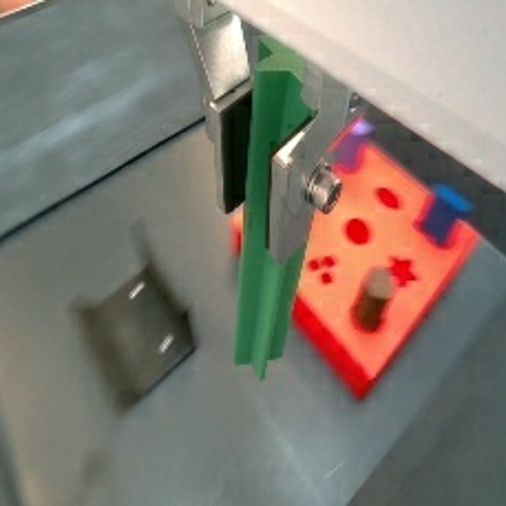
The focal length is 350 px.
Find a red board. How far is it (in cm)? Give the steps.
Position in the image: (378, 211)
Opposite edges: (310, 337), (422, 187)
Size in pixels = sqrt((422 - 310)^2 + (337 - 187)^2) = 187 px
Physical size ≈ 23.5 cm
Distance from the camera = focal length * physical size / size in pixels = 350 * 23.5 / 187 = 44.0 cm
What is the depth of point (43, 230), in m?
0.52
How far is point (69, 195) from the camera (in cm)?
54.1
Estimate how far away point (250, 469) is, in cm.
37.1
